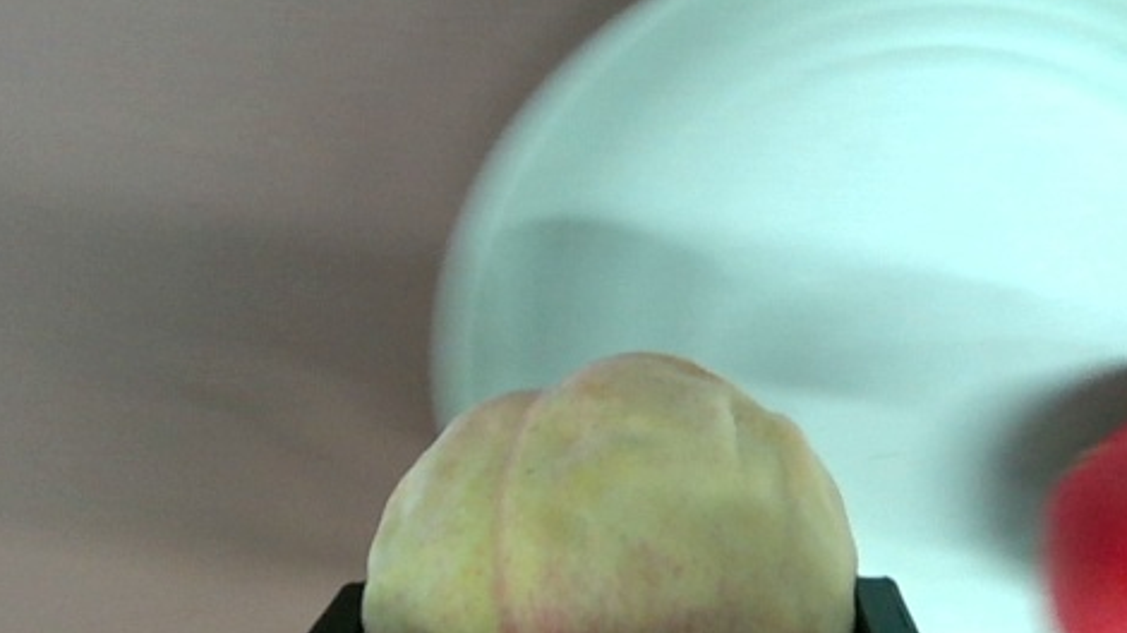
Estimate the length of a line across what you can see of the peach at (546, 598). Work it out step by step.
Actual span: about 7.4 cm
Edges: (365, 598), (852, 598)
Span in the image = 852 - 365 = 487 px
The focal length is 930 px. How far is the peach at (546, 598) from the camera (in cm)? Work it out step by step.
Depth = focal length * actual span / span in the image = 930 * 7.4 / 487 = 14.1 cm
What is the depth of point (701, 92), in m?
0.202
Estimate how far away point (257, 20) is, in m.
0.216
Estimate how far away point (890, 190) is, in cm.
20.7
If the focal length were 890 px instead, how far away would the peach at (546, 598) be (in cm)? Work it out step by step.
Depth = focal length * actual span / span in the image = 890 * 7.4 / 487 = 13.5 cm
